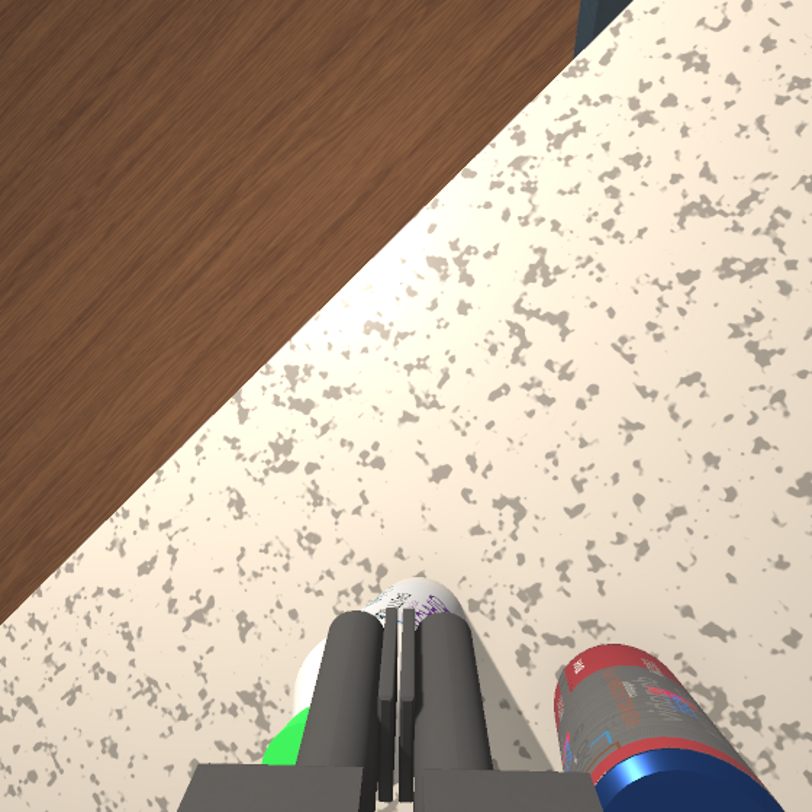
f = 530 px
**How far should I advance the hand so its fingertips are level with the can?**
5.5 cm forward.

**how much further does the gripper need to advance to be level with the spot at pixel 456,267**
It's 24.7 cm.

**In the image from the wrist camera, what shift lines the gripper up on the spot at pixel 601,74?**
Approximately 11.7 cm to the right and 19.6 cm up.

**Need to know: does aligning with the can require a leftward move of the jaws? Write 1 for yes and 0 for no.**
0

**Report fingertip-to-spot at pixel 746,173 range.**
Roughly 32.9 cm.

